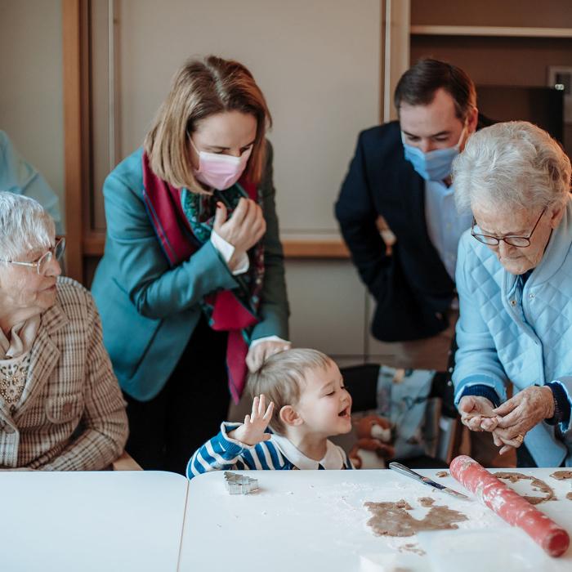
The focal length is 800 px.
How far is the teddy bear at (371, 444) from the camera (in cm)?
266.6
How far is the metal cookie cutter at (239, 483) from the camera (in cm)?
143.6
